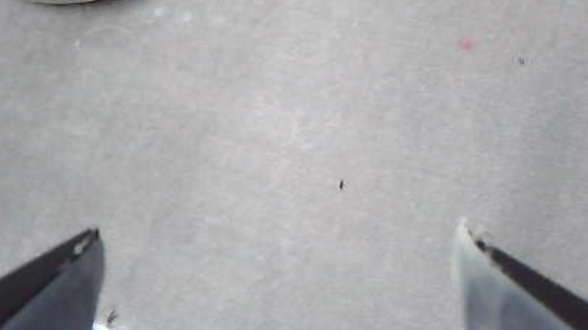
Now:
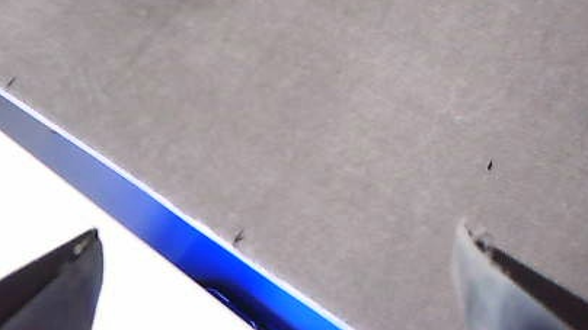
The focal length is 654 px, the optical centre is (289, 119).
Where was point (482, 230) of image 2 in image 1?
[346, 248]
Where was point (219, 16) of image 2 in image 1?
[51, 95]
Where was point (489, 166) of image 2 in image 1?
[341, 185]
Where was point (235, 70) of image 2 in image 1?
[78, 146]
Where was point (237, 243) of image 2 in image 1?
[112, 323]
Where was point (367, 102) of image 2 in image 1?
[216, 150]
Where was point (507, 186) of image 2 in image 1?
[360, 201]
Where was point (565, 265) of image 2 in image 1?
[426, 262]
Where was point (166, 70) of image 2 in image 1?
[5, 161]
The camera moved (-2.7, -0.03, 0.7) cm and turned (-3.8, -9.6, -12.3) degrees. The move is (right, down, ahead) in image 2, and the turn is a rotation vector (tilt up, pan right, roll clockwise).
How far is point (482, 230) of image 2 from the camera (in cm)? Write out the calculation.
Match in image 1: (346, 248)
Lens distortion: small
With the camera's turn undone = (346, 248) rotated by (3.8, 9.6, 12.3) degrees = (432, 227)
Disparity in x = 432 - 482 = -50 px
Pixels from centre = 432 - 289 = 143 px
Depth = (focal length · move right - pixels from centre · move ahead) / disparity = (654 · (-2.7) - 143 · 0.7) / (-50) = (-1765.8 - 100.1) / (-50) = -1865.9 / (-50) = 37.3 cm
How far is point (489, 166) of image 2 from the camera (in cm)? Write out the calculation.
Match in image 1: (341, 185)
Lens distortion: small
With the camera's turn undone = (341, 185) rotated by (3.8, 9.6, 12.3) degrees = (441, 164)
Disparity in x = 441 - 489 = -48 px
Pixels from centre = 441 - 289 = 152 px
Depth = (focal length · move right - pixels from centre · move ahead) / disparity = (654 · (-2.7) - 152 · 0.7) / (-48) = (-1765.8 - 106.4) / (-48) = -1872.2 / (-48) = 39.0 cm
